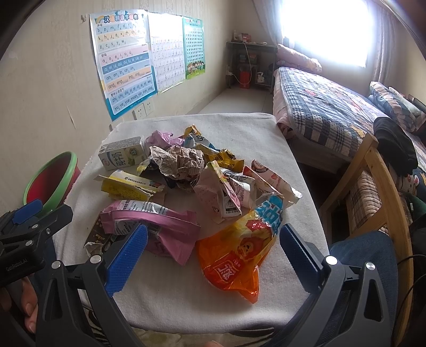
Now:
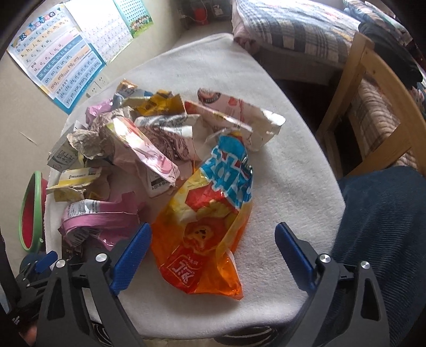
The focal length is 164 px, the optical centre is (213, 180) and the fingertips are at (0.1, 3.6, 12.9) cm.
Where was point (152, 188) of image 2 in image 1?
[226, 212]
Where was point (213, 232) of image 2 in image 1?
[253, 248]
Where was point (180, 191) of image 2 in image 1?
[241, 219]
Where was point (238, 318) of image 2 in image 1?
[251, 316]
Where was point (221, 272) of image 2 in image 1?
[252, 275]
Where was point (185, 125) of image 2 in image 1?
[244, 182]
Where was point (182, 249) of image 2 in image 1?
[229, 256]
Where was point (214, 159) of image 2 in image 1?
[263, 207]
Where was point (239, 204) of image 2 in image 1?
[273, 234]
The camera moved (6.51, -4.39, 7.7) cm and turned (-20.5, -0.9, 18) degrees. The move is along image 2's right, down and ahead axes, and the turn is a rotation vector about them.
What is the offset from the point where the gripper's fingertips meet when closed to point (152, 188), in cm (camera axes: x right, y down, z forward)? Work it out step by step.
Same point in image 1: (226, 212)
Lens distortion: small
With the camera's turn undone = (226, 212) rotated by (20.5, 0.9, -18) degrees = (229, 148)
Disparity in x = 229 - 152 = 77 px
Pixels from centre = 229 - 213 = 16 px
Depth = (focal length * move right - pixels from centre * move ahead) / disparity = (164 * 6.51 - 16 * 7.7) / 77 = (1067.64 - 123.2) / 77 = 944.44 / 77 = 12.3 cm
Right of the camera ≈ -4.8 cm
Down from the camera ≈ 0.7 cm
From the fingertips = (right, down, depth) - fingertips = (-4.8, 0.7, 12.3) - (0.1, 3.6, 12.9) = (-4.9, -2.9, -0.6) cm
Would closing now pinch that exact spot? no
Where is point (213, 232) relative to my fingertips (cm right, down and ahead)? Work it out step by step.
Same point in image 1: (253, 248)
Lens distortion: too large to triangulate
Estimated depth ≈ 11.7 cm
Right of the camera ≈ 0.0 cm
Down from the camera ≈ 3.9 cm
From the fingertips = (right, down, depth) - fingertips = (0.0, 3.9, 11.7) - (0.1, 3.6, 12.9) = (-0.1, 0.3, -1.2) cm
Would closing now pinch that exact spot? yes
